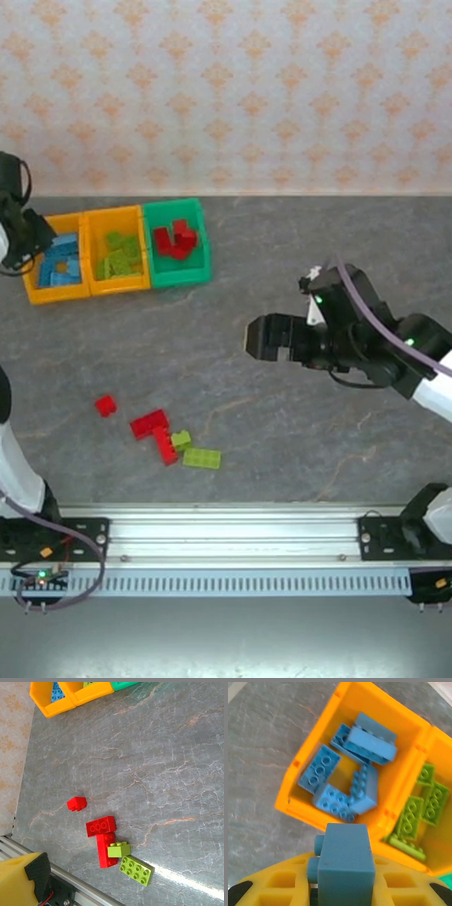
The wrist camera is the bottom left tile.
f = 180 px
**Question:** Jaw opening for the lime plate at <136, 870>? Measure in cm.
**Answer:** 3.5

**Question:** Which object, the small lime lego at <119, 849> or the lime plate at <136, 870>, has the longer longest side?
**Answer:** lime plate

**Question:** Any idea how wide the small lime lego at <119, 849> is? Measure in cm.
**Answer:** 2.7

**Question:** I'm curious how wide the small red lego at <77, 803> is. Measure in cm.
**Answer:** 4.5

